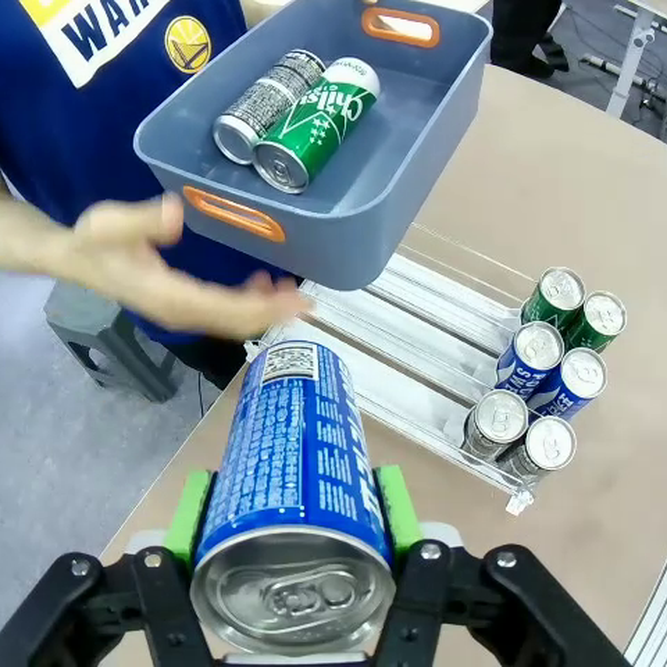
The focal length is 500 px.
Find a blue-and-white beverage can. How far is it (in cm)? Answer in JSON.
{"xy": [292, 467], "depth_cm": 12.2}
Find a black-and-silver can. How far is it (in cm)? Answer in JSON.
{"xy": [267, 104], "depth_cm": 38.4}
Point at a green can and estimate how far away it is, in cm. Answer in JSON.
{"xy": [316, 122], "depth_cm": 37.8}
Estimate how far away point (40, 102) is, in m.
0.371
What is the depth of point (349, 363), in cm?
61.0
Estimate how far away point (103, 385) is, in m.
1.654
